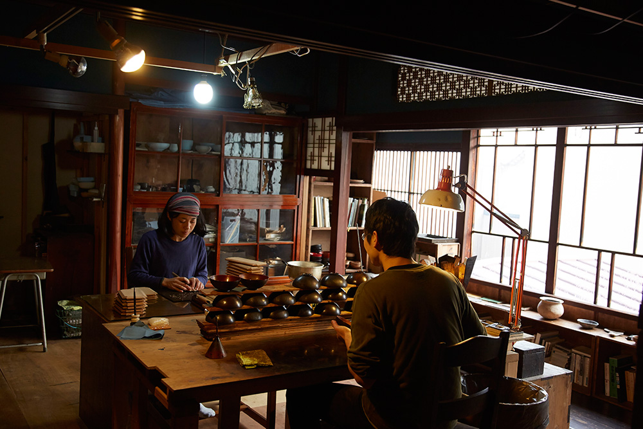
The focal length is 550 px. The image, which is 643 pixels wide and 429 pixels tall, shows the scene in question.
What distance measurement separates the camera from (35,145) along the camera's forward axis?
19.1ft

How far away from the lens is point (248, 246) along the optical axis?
20.7 feet

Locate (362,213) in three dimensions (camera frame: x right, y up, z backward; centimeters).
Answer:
(50, 2, -665)

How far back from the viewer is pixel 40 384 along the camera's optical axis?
4207 mm

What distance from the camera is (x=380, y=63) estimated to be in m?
5.71

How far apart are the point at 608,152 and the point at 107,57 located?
411cm

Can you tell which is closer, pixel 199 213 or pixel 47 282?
pixel 199 213

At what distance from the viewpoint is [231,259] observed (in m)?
3.93

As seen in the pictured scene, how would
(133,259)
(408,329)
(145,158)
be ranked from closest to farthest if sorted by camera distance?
(408,329)
(133,259)
(145,158)

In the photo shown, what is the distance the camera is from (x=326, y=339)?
9.37 ft

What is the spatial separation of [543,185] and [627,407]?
2020 millimetres

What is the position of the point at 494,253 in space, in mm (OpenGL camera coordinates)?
(1767, -393, -5570)

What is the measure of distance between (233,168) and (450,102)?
2.51 meters

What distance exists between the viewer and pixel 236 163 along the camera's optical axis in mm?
6125

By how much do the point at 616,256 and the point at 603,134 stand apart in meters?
1.05

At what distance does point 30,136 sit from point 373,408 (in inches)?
204

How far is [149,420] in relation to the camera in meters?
2.57

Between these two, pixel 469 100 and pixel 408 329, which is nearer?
pixel 408 329

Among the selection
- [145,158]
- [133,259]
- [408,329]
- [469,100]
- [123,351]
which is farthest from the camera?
[145,158]

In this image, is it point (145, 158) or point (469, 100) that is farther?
point (145, 158)

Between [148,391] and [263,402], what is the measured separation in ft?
5.07

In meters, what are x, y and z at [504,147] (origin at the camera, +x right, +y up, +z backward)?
(1.82, 0.66, -5.42)

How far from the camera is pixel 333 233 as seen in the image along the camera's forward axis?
20.4ft
